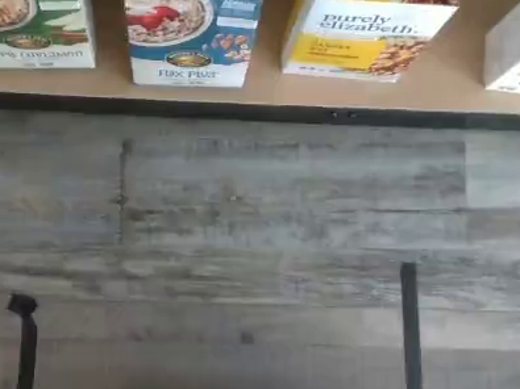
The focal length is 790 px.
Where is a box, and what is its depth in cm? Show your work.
Location: (373, 0)
Endpoints: (295, 4), (451, 17)
Span in the image = √((451 − 295)² + (17 − 4)²) = 157 px
Physical span ≈ 15.0 cm
Depth = focal length × physical span / span in the image = 790 × 15.0 / 157 = 75.5 cm
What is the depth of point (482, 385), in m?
0.946
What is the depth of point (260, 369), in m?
0.943
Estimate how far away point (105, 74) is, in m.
0.905
